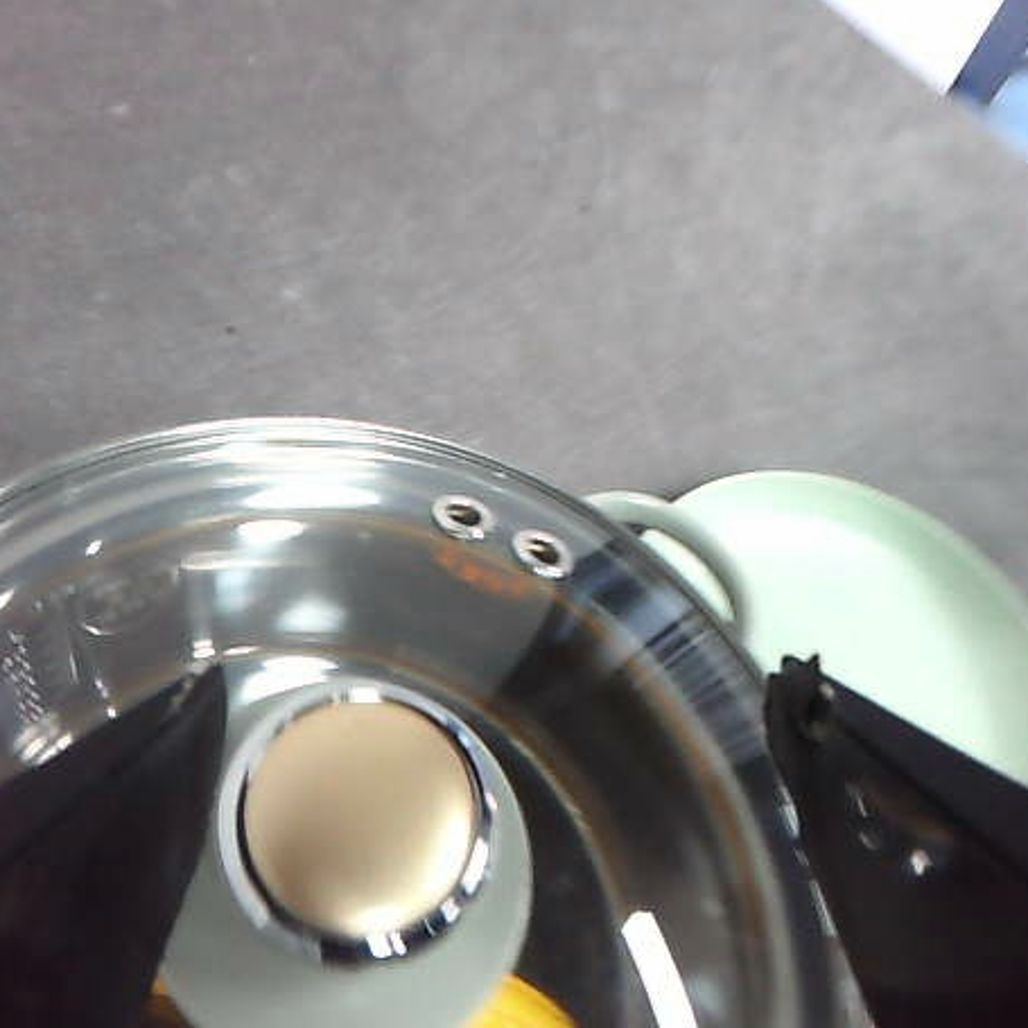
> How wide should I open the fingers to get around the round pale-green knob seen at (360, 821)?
I'd estimate 0.040 m.
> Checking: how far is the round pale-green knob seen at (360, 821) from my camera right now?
It's 0.171 m away.
